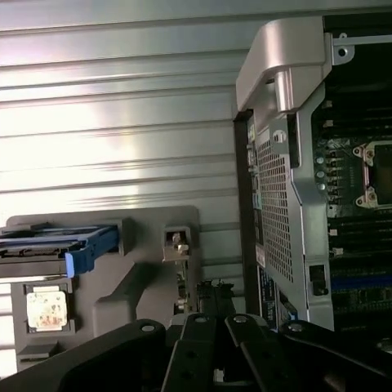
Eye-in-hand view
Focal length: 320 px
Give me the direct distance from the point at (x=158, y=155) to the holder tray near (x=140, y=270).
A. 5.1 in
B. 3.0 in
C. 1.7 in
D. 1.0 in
A
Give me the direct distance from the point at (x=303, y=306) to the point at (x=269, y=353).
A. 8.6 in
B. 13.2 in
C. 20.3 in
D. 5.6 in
D
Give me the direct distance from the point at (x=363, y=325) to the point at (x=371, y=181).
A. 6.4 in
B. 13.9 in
A
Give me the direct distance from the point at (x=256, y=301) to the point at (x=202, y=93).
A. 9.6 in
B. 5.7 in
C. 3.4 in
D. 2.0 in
A
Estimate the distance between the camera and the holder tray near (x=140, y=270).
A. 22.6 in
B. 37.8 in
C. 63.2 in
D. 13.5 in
D
